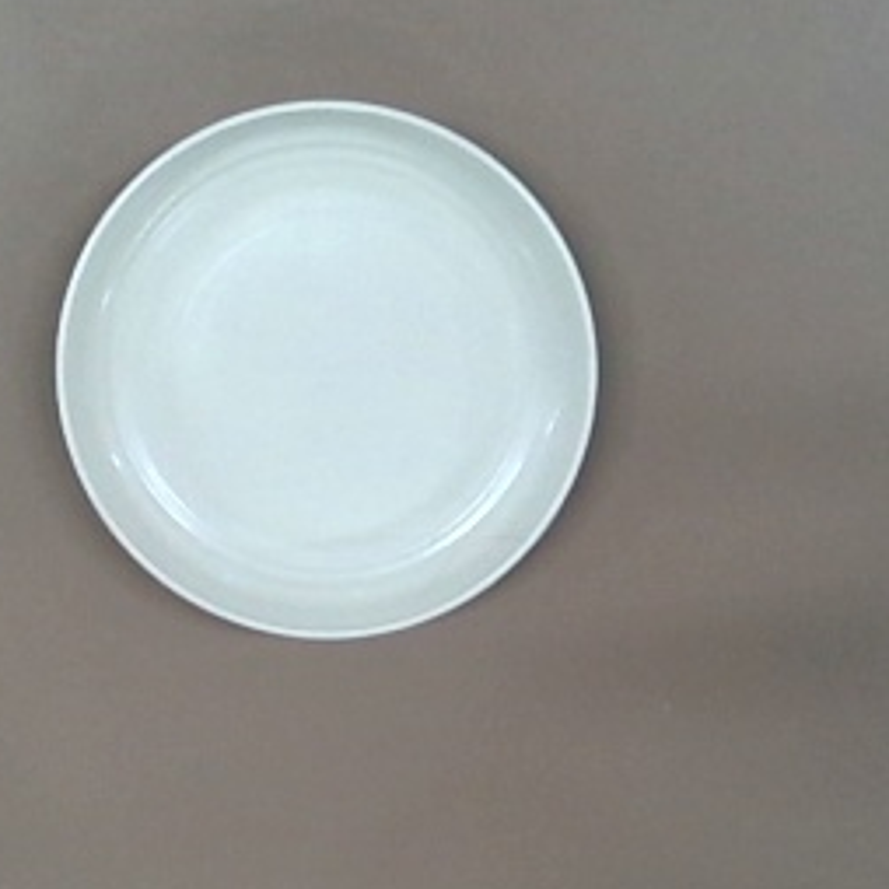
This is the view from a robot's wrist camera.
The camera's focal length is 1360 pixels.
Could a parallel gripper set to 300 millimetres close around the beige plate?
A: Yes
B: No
A: Yes
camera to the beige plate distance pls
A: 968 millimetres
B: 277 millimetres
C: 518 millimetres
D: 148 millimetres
C: 518 millimetres
